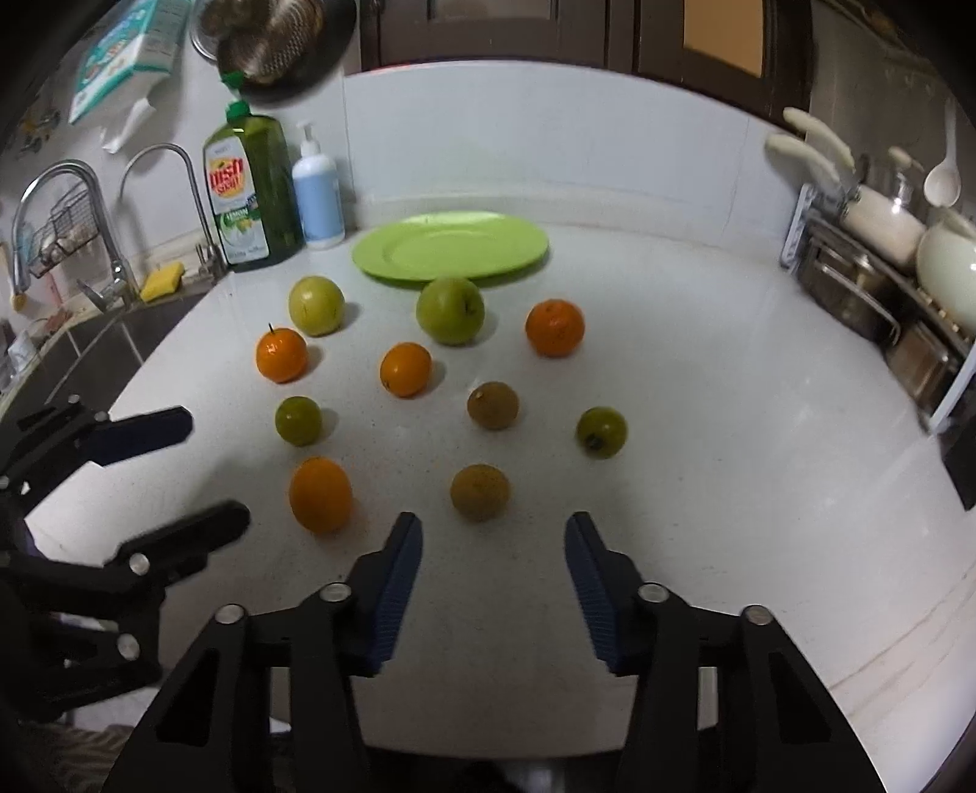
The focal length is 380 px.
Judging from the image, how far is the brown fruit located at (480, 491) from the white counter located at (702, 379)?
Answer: roughly 19.8 centimetres
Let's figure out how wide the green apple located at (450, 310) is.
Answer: roughly 5.0 centimetres
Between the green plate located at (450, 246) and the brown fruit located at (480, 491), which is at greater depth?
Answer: the green plate
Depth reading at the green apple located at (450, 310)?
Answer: roughly 24.6 centimetres
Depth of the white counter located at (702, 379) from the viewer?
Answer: roughly 25.5 centimetres
